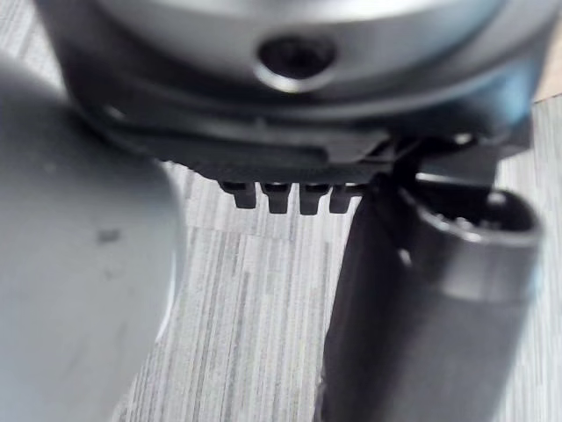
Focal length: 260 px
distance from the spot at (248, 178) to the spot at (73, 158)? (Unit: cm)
5.2 centimeters

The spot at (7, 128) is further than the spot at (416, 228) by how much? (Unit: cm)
2.1 centimeters

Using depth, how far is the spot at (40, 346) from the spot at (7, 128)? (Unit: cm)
6.0 centimeters

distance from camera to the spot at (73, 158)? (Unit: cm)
7.8 centimeters

